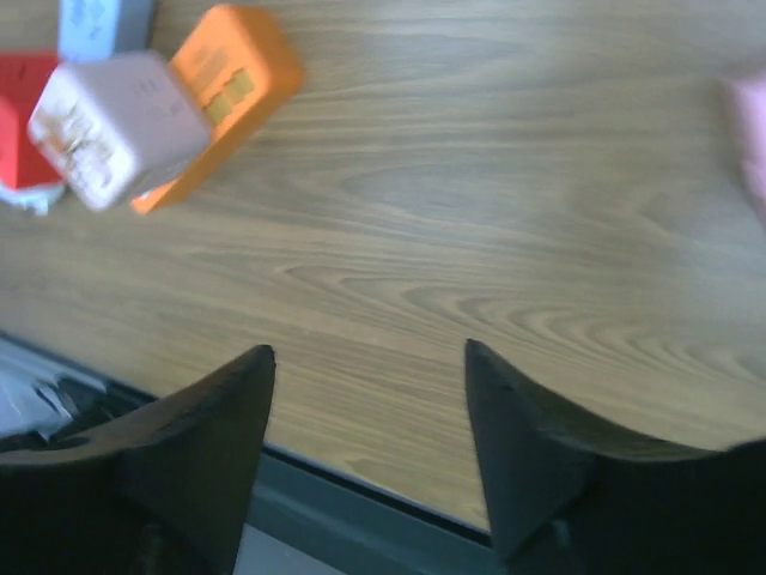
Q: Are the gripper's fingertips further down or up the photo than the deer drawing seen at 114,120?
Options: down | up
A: down
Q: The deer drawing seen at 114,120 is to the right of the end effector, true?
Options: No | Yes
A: No
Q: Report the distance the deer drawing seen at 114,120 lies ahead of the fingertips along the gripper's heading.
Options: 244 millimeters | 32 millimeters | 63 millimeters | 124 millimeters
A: 124 millimeters
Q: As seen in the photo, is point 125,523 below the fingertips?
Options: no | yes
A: yes
